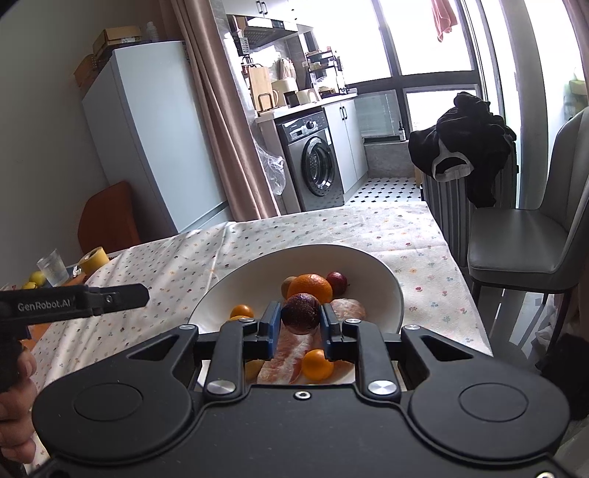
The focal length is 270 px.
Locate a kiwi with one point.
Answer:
(286, 284)

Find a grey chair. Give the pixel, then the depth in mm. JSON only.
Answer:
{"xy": [522, 235], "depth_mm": 696}

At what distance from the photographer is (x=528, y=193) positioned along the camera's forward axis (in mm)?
816

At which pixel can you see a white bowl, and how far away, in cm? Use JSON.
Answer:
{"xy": [368, 257], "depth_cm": 27.2}

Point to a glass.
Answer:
(53, 266)

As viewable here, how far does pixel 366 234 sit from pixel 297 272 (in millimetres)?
131

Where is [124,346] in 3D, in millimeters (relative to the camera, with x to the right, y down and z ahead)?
(-236, 138, 289)

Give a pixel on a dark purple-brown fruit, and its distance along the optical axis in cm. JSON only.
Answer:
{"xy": [300, 314], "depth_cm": 12.7}

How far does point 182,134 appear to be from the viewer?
3.421 feet

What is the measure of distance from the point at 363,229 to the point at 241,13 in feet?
5.948

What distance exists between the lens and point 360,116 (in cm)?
253.3

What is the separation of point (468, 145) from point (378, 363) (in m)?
1.036

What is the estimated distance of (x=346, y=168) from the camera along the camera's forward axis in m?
2.286

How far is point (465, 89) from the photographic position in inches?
72.54

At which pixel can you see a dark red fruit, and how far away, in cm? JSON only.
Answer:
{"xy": [337, 283], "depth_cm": 27.2}

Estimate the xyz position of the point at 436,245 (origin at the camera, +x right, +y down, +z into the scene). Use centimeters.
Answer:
(16.9, 0.3, 31.8)

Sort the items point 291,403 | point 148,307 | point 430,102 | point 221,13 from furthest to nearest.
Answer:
point 430,102, point 221,13, point 148,307, point 291,403

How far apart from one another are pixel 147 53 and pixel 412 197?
6.751 ft

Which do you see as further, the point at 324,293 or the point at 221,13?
the point at 221,13

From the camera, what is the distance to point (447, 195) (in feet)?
3.328

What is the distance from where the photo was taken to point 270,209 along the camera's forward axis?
1.436 metres

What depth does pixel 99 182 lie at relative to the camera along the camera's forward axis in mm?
1157

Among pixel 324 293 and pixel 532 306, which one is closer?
pixel 324 293
